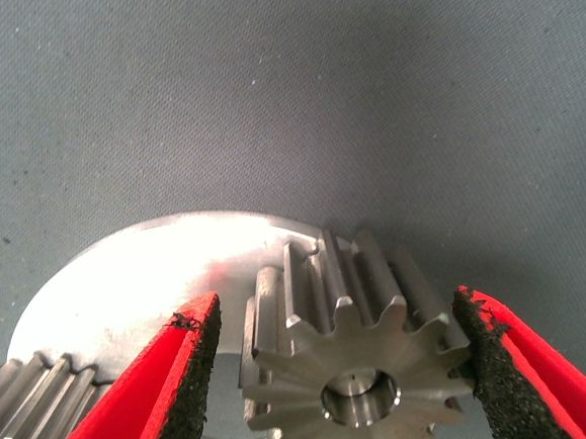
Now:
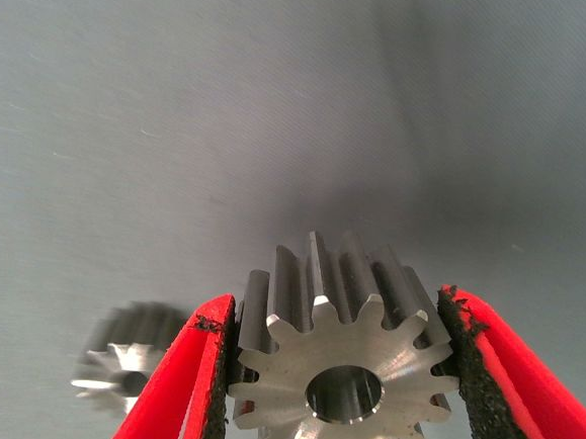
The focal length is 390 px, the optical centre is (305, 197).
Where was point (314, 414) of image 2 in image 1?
moved
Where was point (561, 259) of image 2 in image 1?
out of view
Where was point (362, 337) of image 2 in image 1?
moved
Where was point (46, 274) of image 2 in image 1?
out of view
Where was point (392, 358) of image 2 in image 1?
moved
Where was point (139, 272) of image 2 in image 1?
out of view
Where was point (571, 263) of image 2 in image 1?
out of view
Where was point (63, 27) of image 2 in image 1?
out of view
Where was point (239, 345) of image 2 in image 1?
on the gripper
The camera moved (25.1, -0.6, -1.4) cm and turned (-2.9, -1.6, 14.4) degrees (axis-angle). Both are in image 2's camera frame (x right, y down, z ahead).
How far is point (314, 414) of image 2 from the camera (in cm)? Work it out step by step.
In image 1: it moved, so can't triangulate
Depth ≈ 8.3 cm
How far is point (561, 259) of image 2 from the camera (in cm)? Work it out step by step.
In image 1: out of view, so can't triangulate
Depth ≈ 18.2 cm
